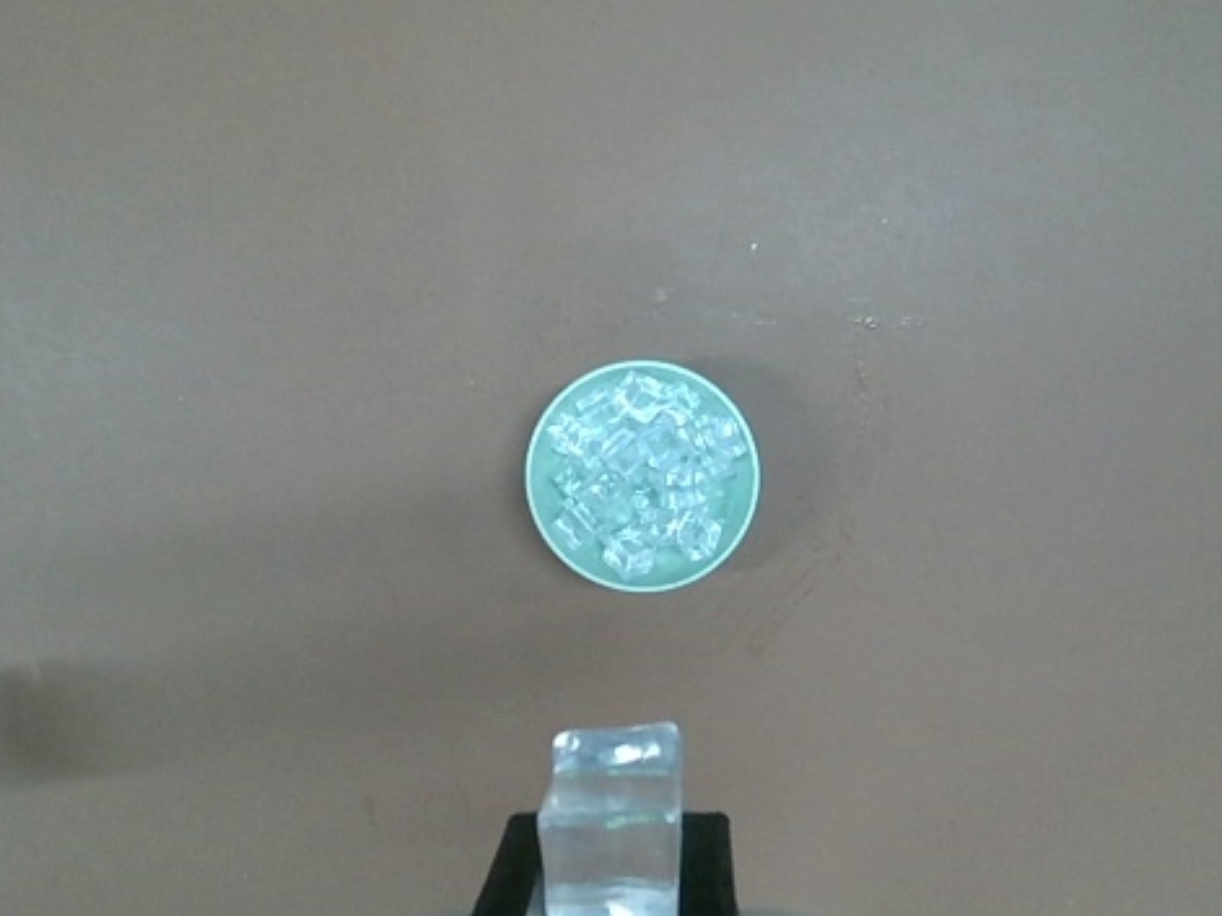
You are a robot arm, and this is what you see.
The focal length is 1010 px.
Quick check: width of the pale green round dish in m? 0.134 meters
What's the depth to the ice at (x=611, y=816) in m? 0.147 meters
